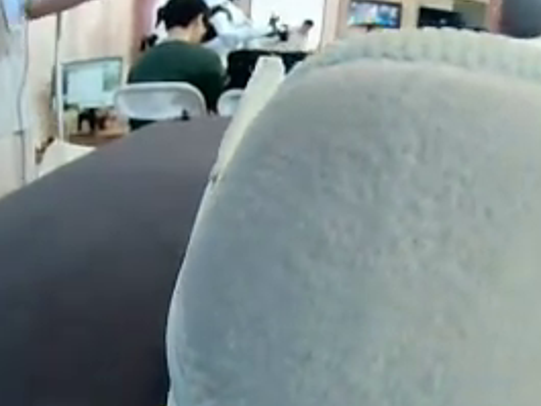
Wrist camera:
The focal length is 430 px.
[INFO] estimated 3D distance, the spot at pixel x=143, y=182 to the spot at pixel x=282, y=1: 5613 millimetres
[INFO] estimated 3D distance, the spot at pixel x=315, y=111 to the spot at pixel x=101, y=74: 2810 millimetres
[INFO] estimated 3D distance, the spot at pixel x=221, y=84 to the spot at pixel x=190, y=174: 1320 millimetres
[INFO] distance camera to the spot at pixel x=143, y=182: 429 millimetres
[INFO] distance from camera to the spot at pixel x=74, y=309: 211 millimetres
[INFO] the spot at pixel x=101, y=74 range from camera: 2504 millimetres
